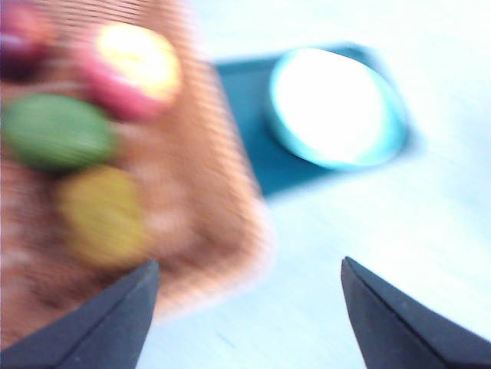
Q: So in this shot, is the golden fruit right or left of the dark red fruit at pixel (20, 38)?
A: right
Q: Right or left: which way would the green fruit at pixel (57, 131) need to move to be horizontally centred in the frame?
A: right
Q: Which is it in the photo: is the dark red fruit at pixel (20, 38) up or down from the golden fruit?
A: up
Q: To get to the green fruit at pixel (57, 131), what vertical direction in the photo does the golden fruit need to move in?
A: up
